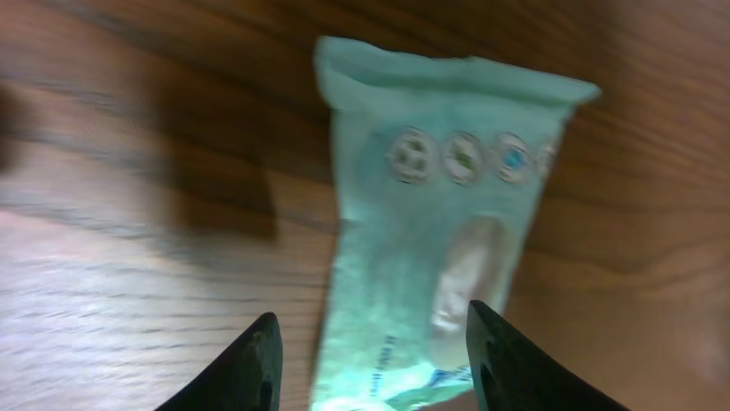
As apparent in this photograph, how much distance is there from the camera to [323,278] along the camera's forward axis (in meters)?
0.129

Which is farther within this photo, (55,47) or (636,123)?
(636,123)

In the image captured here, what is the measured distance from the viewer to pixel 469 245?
145 mm

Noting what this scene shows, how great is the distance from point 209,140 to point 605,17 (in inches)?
6.17

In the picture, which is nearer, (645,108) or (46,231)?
(46,231)

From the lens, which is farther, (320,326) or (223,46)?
(320,326)

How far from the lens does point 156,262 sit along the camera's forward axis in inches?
4.10

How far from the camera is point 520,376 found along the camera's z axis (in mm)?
63

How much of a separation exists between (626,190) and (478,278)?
10.0 cm

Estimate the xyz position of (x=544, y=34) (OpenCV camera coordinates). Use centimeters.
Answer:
(6.6, -6.3, 13.7)

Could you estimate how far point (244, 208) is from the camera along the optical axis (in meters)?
0.110

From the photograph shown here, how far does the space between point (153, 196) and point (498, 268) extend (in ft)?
0.435

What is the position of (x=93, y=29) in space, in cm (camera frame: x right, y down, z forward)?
(-6.2, -4.0, 8.3)

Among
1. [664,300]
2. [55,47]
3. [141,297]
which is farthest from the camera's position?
[664,300]

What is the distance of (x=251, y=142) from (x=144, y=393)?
85 mm

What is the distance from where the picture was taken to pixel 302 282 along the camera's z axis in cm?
12.6

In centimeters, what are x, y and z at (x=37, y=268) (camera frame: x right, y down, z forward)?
(-8.3, 1.6, 9.2)

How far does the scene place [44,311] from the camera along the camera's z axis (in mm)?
96

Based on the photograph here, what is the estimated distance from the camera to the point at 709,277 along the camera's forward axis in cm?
26.0

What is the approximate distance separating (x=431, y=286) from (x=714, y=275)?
25.2 cm

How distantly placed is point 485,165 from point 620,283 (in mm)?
140

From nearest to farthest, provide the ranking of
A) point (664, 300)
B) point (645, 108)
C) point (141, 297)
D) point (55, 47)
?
point (55, 47) → point (141, 297) → point (645, 108) → point (664, 300)

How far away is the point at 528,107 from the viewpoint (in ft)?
0.463
